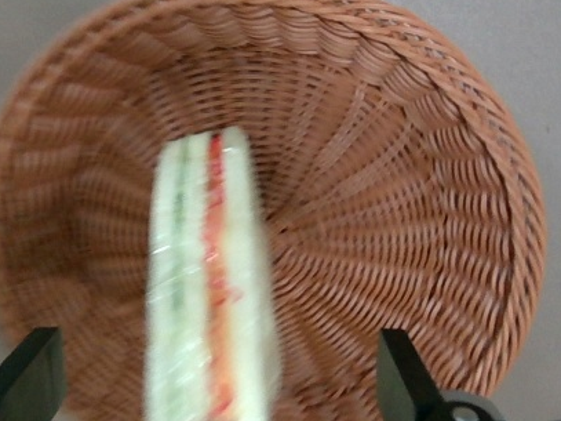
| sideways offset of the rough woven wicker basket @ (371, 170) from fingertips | 7.2 centimetres right |
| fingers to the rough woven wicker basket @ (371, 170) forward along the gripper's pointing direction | 13.8 centimetres |
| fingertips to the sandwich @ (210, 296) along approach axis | 7.2 centimetres |
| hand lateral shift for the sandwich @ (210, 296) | 1.2 centimetres left |
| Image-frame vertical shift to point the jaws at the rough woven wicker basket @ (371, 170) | up |
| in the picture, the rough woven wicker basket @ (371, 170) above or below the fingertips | above |
